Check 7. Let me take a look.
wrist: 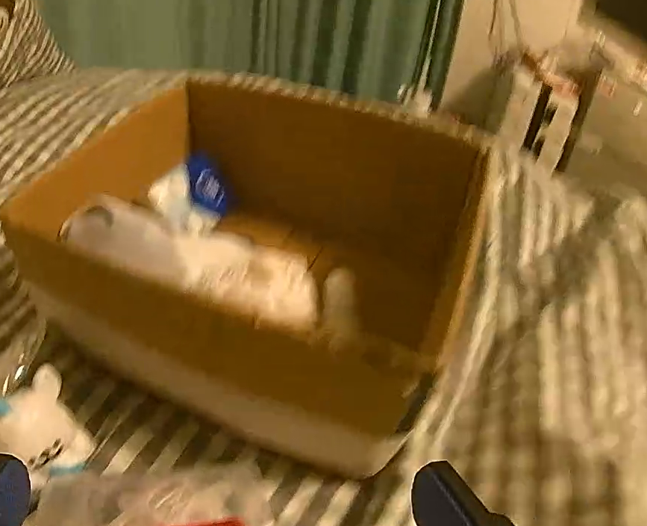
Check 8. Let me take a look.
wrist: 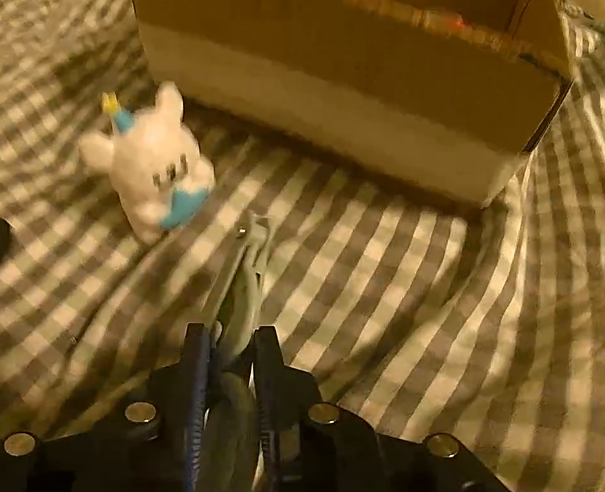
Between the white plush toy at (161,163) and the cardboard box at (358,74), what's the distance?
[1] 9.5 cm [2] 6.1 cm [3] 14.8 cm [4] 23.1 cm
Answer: 1
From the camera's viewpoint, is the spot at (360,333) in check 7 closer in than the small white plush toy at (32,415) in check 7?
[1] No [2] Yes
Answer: 1
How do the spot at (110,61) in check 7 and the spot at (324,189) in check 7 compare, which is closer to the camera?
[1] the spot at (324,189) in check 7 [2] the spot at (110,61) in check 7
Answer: 1
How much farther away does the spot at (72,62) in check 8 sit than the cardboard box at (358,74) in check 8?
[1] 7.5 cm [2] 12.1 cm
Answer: 1
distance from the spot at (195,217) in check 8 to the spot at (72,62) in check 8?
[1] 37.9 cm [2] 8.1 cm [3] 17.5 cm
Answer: 3
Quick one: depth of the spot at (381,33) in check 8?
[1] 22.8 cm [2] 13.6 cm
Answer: 2
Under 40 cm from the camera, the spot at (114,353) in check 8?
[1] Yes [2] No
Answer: 1
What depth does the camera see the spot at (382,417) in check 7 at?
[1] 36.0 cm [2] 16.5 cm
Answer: 2
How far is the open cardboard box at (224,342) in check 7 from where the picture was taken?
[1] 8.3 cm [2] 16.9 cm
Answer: 2
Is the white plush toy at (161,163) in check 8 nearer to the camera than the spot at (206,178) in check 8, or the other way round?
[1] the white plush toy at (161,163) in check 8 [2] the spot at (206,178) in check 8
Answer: 1
